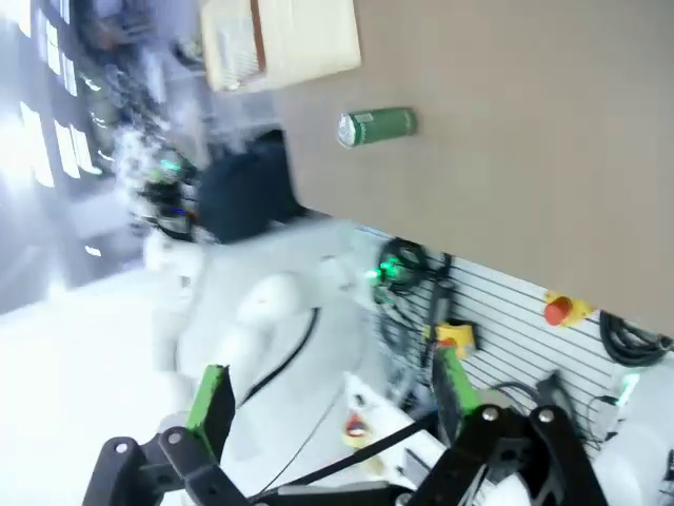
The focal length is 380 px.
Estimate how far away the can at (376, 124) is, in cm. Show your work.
Actual size ≈ 5.3 cm
Endpoints: (374, 108), (379, 141)
Apparent size = sqrt((379 - 374)^2 + (141 - 108)^2) = 33 px
Depth = focal length * actual size / apparent size = 380 * 5.3 / 33 = 61.0 cm
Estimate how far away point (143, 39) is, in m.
4.280
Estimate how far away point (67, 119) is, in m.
3.753
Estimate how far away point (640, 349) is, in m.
0.447
